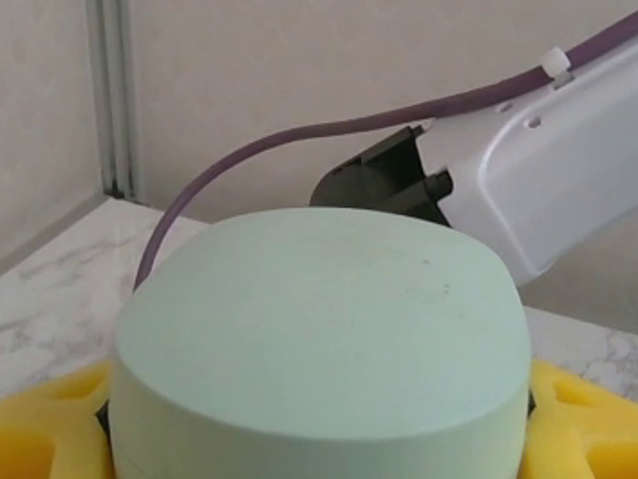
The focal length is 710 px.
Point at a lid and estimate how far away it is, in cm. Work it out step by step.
Position in the image: (322, 362)
Edge pixels: (116, 355), (527, 386)
Size in pixels = √((527 − 116)² + (386 − 355)²) = 412 px
Real size ≈ 3.9 cm
Depth = focal length × real size ÷ size in pixels = 710 × 3.9 ÷ 412 = 6.7 cm
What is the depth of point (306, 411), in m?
0.060
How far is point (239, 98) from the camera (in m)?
0.809
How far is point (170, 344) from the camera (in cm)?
6.8
